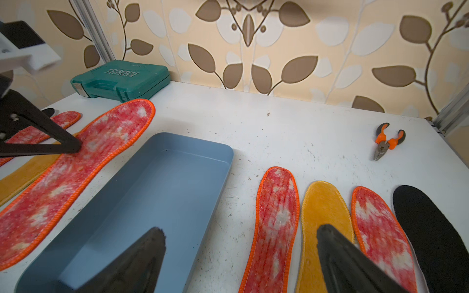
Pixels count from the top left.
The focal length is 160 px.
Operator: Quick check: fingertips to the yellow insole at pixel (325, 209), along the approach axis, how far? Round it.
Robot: Close to 14 cm.
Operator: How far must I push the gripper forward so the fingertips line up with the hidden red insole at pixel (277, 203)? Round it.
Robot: 15 cm more.
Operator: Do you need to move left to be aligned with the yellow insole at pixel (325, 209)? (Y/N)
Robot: N
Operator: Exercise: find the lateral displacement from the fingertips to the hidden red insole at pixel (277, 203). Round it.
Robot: Approximately 7 cm right.
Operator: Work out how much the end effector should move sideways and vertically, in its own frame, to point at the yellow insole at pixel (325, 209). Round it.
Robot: You'd move 15 cm right and 13 cm down.
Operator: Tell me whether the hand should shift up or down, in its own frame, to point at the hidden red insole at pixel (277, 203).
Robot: Move down.
